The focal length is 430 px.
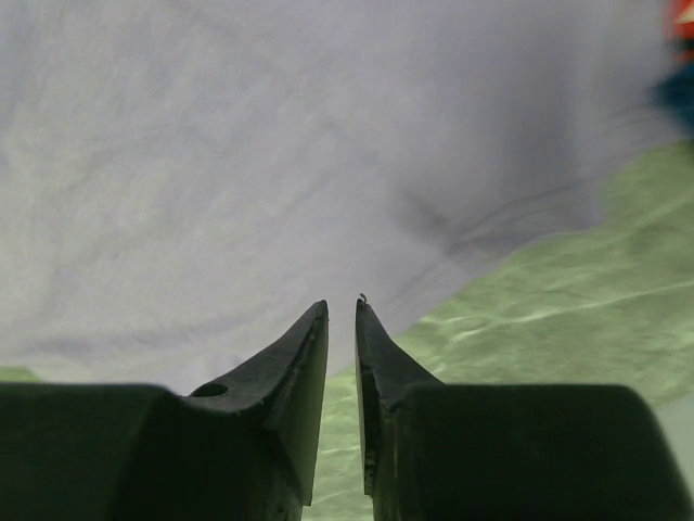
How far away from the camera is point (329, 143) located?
0.174 meters

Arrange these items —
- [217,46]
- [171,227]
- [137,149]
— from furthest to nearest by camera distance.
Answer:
1. [171,227]
2. [137,149]
3. [217,46]

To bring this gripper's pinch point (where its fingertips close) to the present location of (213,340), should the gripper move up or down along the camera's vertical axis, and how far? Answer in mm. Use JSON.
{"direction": "down", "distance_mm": 29}

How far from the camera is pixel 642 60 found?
15.7 cm

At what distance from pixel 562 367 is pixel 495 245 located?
0.119 metres

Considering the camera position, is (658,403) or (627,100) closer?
(627,100)

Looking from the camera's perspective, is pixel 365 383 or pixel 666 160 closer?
pixel 365 383

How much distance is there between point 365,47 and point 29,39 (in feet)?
0.384

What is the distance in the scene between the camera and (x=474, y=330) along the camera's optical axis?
0.819ft

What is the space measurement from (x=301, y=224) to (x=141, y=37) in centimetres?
9.4

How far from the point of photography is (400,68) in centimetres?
15.7

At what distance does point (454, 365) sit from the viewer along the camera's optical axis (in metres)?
0.270

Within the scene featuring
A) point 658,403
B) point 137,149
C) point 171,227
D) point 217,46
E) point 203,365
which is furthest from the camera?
point 658,403

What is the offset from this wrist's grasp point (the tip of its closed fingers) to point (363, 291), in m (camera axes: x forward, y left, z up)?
(0.077, -0.010, 0.001)

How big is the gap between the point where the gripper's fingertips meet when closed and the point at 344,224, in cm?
6.1

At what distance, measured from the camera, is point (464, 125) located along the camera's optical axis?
17.1 centimetres

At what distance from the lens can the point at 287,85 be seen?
15.9cm

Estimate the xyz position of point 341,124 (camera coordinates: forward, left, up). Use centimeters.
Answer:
(16.9, 0.6, 5.3)

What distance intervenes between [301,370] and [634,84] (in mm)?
166

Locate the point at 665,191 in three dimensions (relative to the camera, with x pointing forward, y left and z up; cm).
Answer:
(19.4, -14.2, 3.1)

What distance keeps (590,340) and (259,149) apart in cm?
22.2

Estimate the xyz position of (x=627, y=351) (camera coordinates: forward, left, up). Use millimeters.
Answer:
(266, -171, -58)

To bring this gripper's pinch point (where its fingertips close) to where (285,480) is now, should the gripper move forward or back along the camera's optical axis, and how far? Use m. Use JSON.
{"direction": "back", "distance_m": 0.078}

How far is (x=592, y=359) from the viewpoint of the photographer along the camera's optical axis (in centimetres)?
27.1

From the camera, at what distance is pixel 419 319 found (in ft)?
0.794

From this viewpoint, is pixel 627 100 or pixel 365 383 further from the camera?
pixel 627 100

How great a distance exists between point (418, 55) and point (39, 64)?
0.448ft
